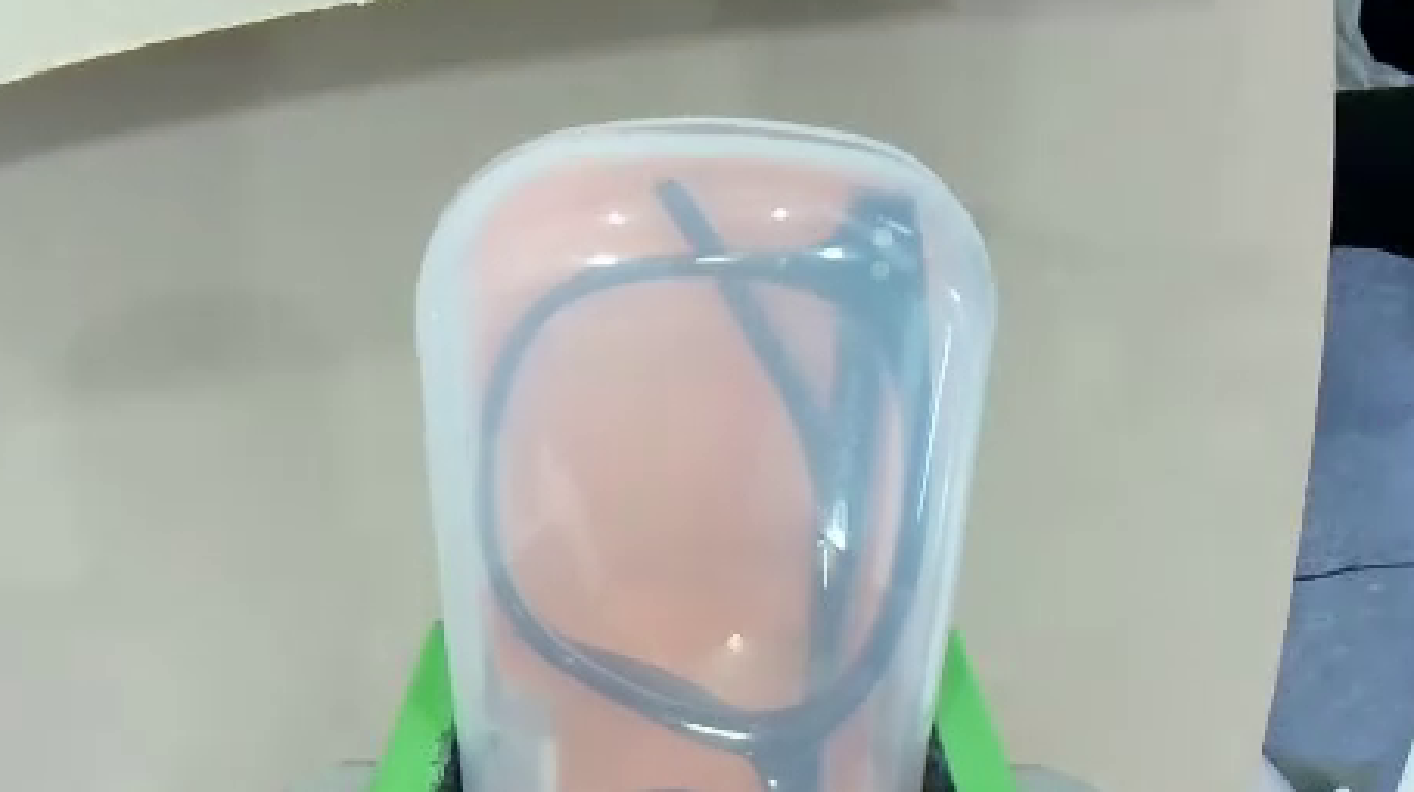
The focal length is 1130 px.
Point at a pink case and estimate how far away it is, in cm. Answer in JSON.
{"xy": [703, 417], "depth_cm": 11.6}
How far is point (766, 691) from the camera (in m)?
0.12
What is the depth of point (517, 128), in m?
0.26
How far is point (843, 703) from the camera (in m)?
0.12
